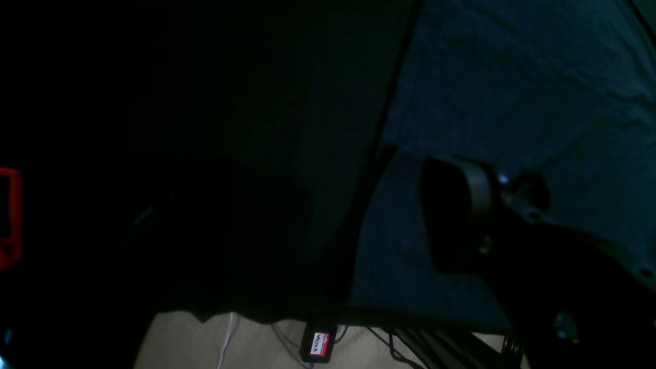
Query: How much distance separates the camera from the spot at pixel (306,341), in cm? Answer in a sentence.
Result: The estimated depth of the spot at pixel (306,341) from the camera is 83.3 centimetres.
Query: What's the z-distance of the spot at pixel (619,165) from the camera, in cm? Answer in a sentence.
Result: The spot at pixel (619,165) lies at roughly 27.6 centimetres from the camera.
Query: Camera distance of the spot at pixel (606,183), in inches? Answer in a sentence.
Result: The distance between the lens and the spot at pixel (606,183) is 10.7 inches.
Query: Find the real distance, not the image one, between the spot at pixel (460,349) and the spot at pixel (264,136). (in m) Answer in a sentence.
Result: Taking depth into account, the spot at pixel (460,349) and the spot at pixel (264,136) are 0.384 metres apart.
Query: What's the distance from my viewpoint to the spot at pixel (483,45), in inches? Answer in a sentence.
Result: The spot at pixel (483,45) is at a depth of 8.4 inches.
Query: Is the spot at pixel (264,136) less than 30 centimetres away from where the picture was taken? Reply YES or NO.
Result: YES
